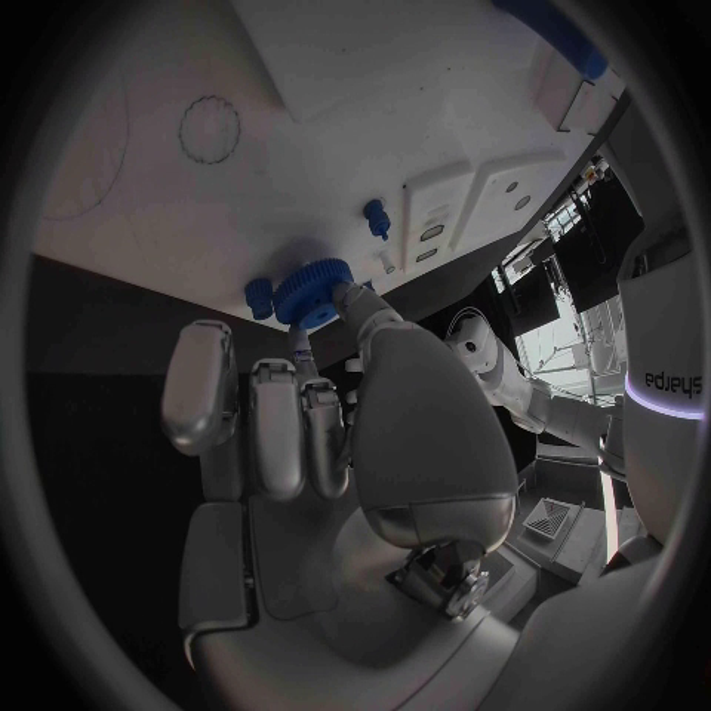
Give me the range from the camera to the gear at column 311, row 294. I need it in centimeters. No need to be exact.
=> 13 cm, roughly.
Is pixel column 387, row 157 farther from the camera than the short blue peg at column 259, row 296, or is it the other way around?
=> It's the short blue peg at column 259, row 296.
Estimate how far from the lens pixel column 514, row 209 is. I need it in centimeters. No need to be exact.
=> Depth: 15 cm.
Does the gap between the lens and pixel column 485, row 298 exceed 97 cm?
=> Yes.
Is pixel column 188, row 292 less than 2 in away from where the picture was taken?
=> No.
